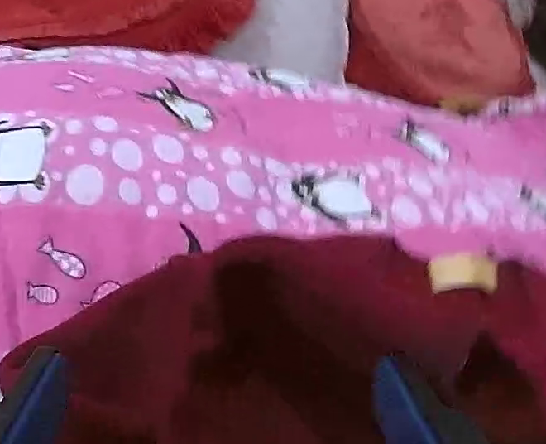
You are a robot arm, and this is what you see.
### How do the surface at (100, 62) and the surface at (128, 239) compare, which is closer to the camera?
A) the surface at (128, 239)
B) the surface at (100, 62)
A)

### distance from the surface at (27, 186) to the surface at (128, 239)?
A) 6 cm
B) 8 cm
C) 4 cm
A)

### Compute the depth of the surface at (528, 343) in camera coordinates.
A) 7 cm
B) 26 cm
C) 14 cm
B)

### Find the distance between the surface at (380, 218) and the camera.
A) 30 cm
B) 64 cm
A)

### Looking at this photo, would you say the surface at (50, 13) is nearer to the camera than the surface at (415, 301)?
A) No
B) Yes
A)

